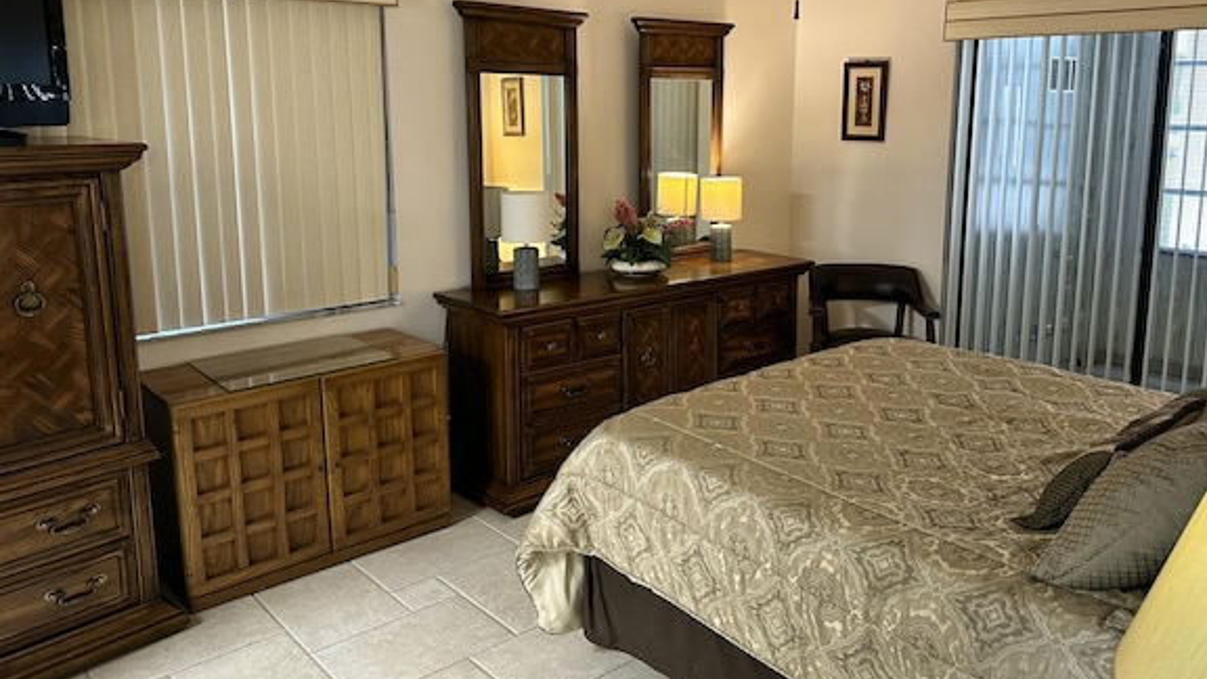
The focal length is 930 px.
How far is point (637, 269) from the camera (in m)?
4.44
